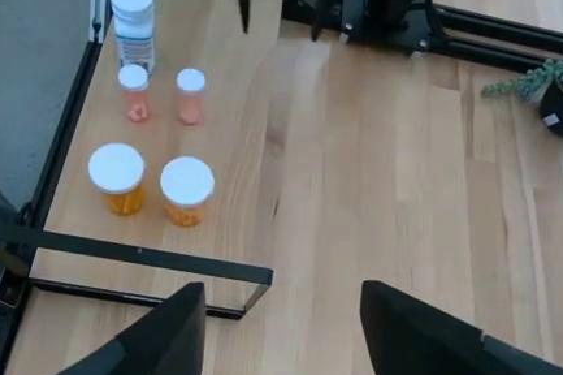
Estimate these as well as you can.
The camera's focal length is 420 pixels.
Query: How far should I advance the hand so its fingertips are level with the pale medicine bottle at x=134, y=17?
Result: Approximately 34.3 cm.
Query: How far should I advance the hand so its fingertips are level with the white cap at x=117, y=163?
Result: Approximately 25.3 cm.
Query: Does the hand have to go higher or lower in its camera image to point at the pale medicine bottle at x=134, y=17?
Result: Up.
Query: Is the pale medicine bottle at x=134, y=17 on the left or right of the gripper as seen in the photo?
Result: Pretty sure it's left.
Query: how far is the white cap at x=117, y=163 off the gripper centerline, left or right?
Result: Probably 12.0 cm left.
